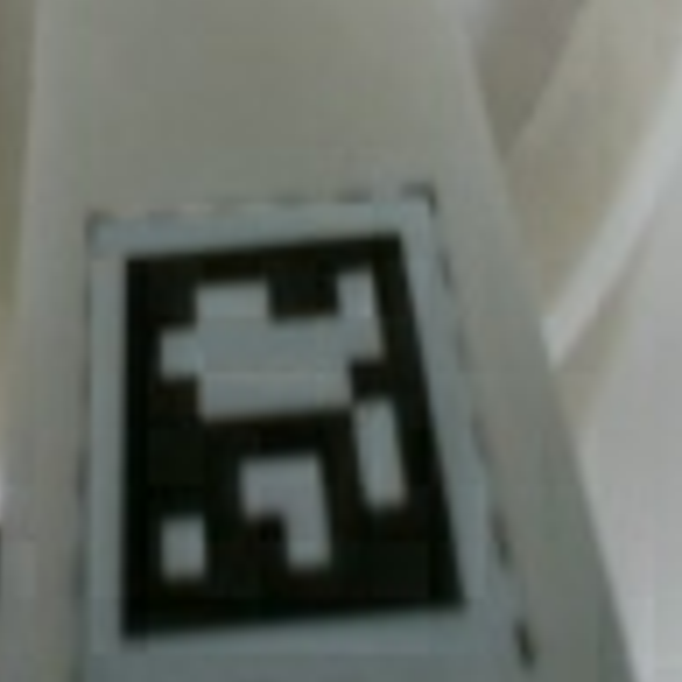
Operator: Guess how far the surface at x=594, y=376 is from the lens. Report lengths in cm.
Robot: 11.8 cm or so.
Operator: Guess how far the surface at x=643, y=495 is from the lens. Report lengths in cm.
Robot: 12.0 cm or so.
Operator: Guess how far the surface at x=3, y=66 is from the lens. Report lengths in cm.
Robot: 11.1 cm or so.
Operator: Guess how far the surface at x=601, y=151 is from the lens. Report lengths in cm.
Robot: 10.8 cm or so.
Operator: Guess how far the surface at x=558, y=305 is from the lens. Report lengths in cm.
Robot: 11.0 cm or so.
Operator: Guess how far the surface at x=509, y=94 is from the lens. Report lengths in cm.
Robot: 11.5 cm or so.
